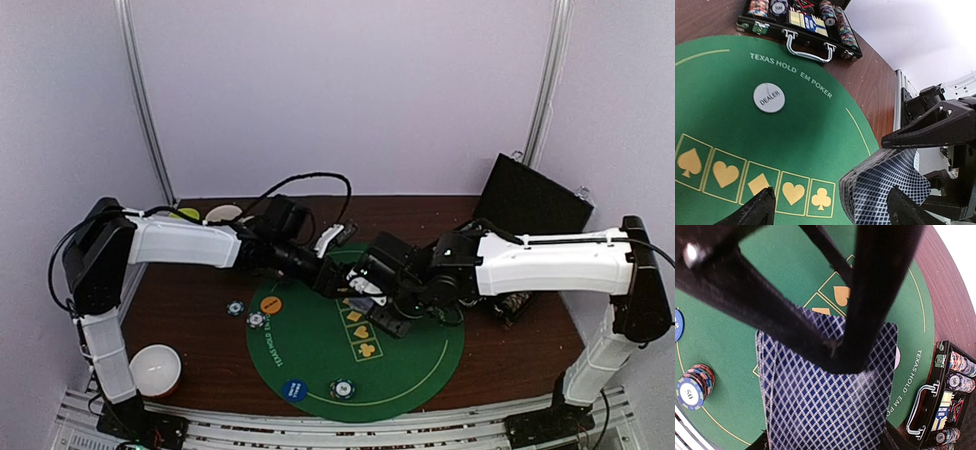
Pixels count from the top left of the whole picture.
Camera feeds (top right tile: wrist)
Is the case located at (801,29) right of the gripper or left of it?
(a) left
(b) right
a
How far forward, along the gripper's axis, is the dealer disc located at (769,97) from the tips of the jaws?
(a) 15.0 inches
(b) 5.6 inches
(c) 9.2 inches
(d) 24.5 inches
b
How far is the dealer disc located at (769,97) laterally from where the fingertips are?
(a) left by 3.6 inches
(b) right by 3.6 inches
a
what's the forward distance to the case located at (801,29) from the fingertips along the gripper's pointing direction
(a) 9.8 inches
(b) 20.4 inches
a
